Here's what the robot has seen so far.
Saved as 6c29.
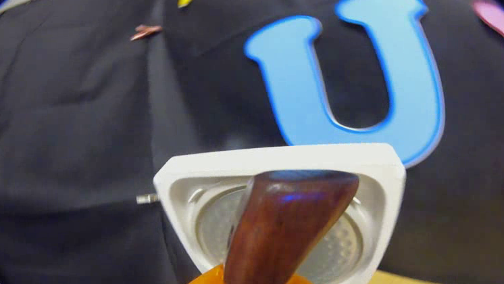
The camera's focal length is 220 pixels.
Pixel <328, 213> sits 6.4 cm from the camera.
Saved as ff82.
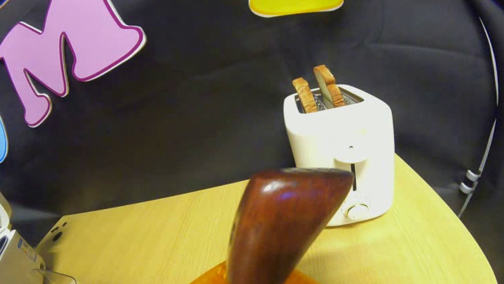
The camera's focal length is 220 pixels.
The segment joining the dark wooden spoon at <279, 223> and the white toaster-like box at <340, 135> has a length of 16.5 cm.
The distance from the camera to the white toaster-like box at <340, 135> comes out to 20.1 cm.
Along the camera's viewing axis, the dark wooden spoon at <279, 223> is 6.1 cm out.
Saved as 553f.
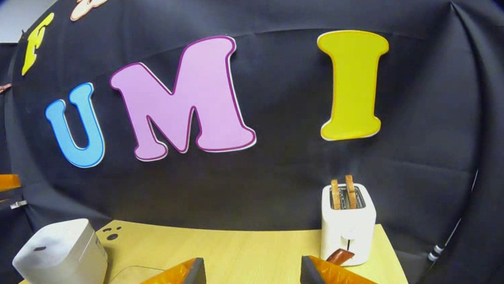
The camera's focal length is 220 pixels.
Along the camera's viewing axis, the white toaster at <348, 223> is 39.4 cm out.
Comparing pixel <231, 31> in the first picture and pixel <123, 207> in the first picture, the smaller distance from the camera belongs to pixel <231, 31> in the first picture.
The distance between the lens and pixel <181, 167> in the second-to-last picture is 43.0 cm.
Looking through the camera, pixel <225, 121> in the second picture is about 38.3 cm away.
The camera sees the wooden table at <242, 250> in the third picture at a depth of 55.7 cm.
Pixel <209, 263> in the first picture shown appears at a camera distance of 21.0 cm.
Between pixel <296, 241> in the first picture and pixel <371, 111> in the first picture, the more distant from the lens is pixel <371, 111> in the first picture.
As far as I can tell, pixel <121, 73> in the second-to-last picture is 28.9 cm from the camera.
